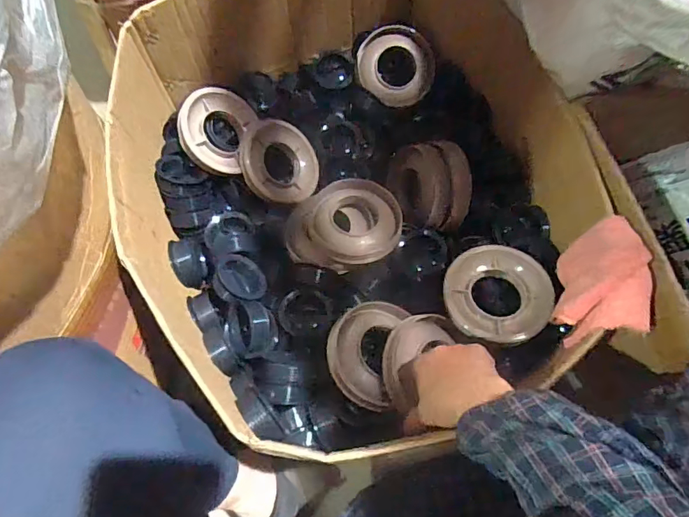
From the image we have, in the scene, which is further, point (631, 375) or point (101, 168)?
point (631, 375)

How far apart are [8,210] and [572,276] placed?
0.53 m

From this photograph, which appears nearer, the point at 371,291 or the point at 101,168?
the point at 101,168

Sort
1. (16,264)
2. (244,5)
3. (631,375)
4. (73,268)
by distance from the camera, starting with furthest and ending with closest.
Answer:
(244,5) > (631,375) > (73,268) > (16,264)

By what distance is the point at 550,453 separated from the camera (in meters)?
0.34

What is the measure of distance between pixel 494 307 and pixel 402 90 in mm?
384

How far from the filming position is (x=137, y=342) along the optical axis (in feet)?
2.02

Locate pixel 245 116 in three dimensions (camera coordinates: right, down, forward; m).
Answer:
(-0.147, -0.211, 0.713)

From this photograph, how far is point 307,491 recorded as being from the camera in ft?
2.40

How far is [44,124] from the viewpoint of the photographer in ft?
1.11

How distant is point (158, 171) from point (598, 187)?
55.4 centimetres

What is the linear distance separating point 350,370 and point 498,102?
1.505ft

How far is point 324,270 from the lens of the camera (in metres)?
0.65

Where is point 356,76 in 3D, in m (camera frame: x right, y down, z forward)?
(0.020, -0.297, 0.778)

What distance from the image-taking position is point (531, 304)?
567mm

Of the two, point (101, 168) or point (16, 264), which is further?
point (101, 168)

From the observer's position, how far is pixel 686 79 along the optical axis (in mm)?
527

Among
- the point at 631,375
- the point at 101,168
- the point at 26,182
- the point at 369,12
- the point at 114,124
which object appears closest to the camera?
the point at 26,182

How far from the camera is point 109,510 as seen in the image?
333mm

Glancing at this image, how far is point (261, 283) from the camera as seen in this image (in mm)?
635

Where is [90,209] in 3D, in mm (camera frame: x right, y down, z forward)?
(-261, -50, 493)

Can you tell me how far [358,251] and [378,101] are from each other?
11.24 inches

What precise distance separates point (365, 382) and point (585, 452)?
24.9 cm
